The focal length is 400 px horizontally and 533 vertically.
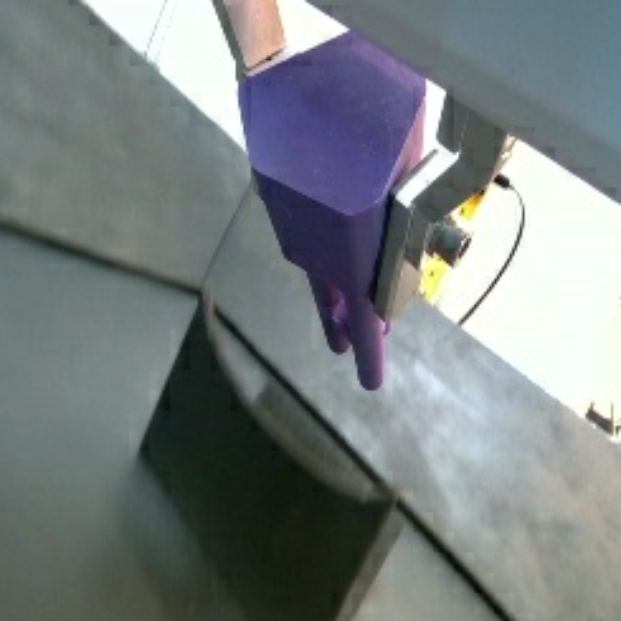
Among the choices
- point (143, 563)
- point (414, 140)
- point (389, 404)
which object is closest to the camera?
point (414, 140)

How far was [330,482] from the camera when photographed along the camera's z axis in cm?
16.3

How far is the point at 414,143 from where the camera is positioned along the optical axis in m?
0.118

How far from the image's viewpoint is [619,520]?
0.366m

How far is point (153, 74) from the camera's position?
1.554 ft

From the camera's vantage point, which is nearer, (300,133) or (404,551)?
(300,133)

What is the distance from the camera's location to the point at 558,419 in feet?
1.384

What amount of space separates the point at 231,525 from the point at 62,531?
6.8 centimetres

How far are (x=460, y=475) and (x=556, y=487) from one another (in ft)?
0.303

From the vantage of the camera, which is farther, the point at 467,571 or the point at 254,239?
the point at 254,239

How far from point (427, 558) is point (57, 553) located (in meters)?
0.277

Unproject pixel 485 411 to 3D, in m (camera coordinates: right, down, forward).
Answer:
(0.186, 0.081, 0.422)

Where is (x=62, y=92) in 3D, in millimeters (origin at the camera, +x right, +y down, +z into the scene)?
(-232, -153, 364)

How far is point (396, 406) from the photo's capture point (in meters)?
0.420

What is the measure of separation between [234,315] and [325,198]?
380mm

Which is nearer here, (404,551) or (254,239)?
(404,551)

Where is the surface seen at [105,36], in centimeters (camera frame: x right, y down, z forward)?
(-21.9, -22.0, 41.7)

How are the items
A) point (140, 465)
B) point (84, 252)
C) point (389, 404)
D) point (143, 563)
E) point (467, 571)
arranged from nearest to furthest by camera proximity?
1. point (143, 563)
2. point (140, 465)
3. point (467, 571)
4. point (84, 252)
5. point (389, 404)

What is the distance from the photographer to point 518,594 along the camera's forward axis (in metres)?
0.329

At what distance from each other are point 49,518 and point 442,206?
16.4 centimetres

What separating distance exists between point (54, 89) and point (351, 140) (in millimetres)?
363

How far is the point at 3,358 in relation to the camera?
20.1cm

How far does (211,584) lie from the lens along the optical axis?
0.173 meters
